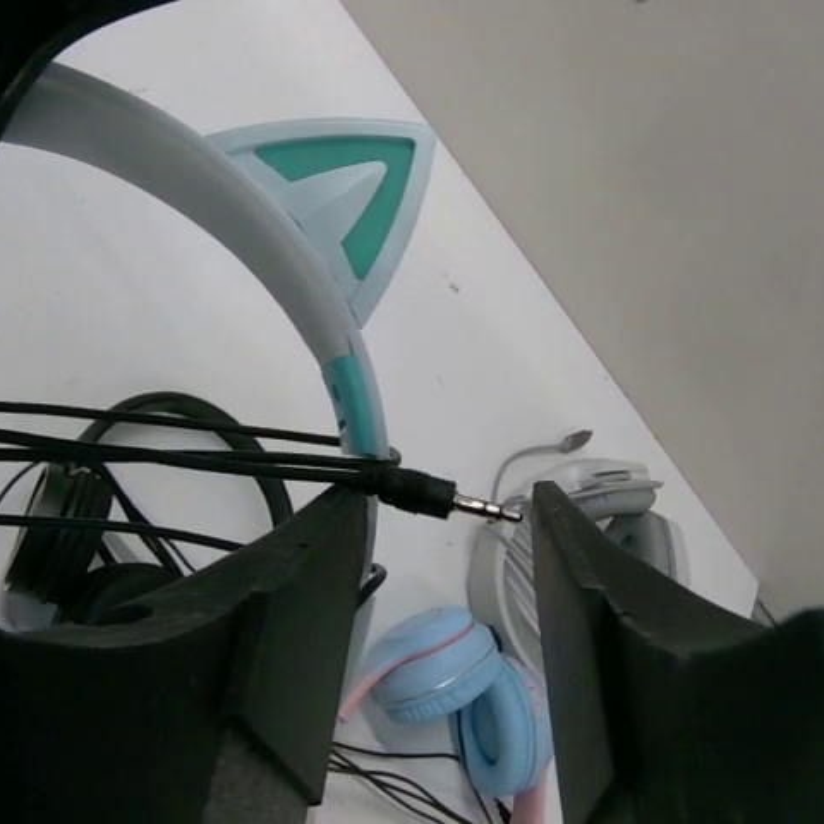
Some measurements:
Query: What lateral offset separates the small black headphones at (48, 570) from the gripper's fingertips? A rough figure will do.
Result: Left by 0.20 m
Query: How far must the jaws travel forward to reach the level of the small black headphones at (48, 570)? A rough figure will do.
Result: ~0.06 m
